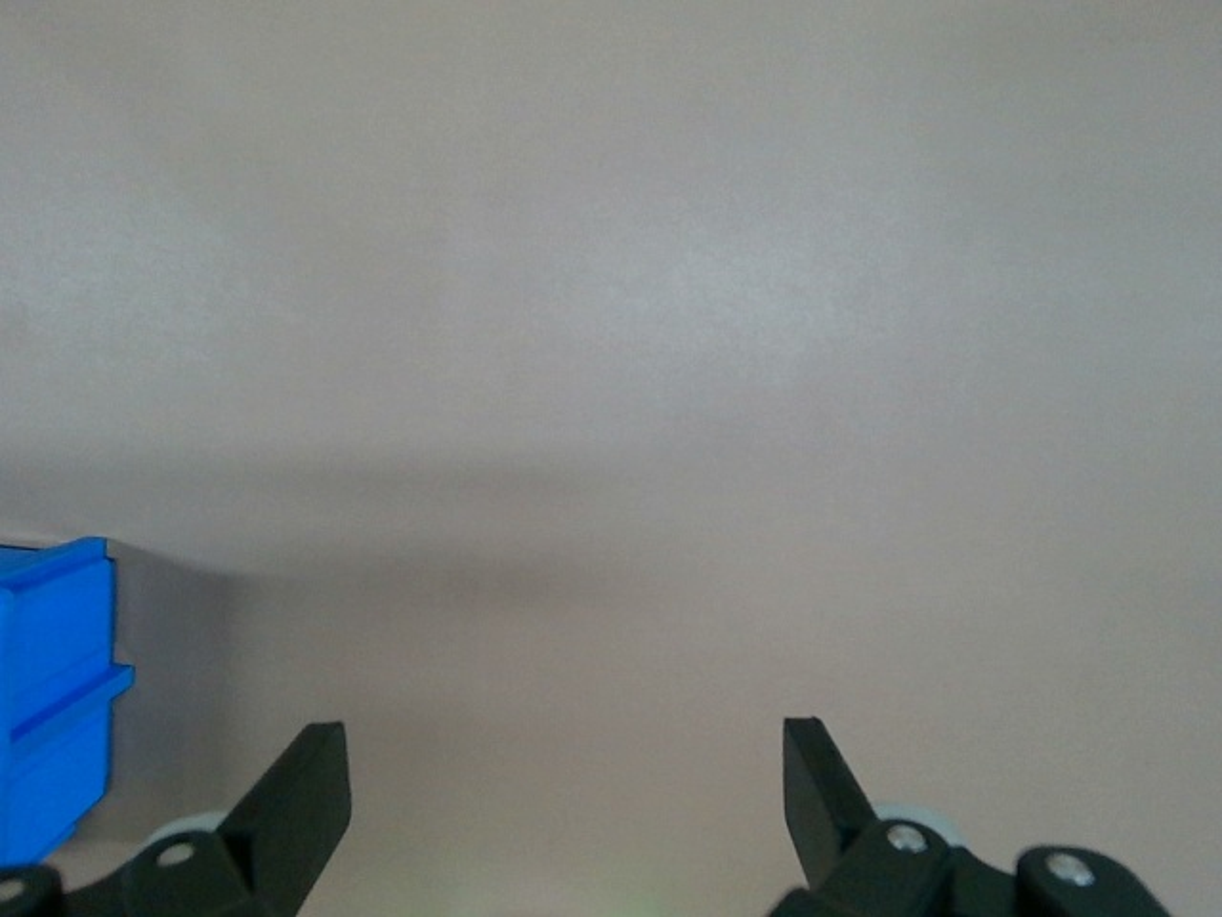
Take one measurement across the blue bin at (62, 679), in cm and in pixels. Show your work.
Real span ≈ 24.3 cm
Edge pixels: (66, 545), (66, 837)
Span in pixels = 837 − 545 = 292 px
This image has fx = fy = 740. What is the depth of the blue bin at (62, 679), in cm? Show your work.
Distance = focal length × real span / span in pixels = 740 × 24.3 / 292 = 61.6 cm
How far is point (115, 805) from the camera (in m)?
0.68
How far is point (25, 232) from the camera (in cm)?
60.9
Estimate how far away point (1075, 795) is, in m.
0.68
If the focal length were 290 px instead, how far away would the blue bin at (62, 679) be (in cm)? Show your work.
Distance = focal length × real span / span in pixels = 290 × 24.3 / 292 = 24.1 cm
